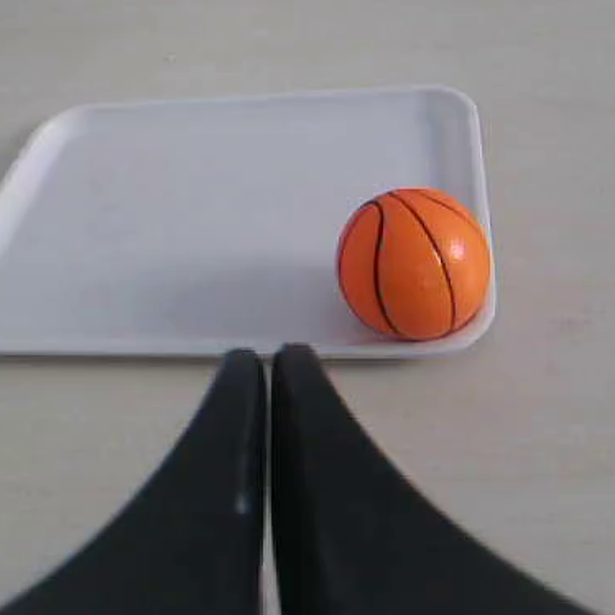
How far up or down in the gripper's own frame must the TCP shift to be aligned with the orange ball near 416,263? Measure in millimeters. The gripper should go 55 mm down.
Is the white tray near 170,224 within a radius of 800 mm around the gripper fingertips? Yes.
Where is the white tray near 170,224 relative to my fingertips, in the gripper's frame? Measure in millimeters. Shift 48 mm left, 89 mm down and 288 mm forward.
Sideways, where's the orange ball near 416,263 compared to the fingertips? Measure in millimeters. That's 56 mm right.
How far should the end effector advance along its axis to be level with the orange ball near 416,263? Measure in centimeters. Around 16.8 cm forward.
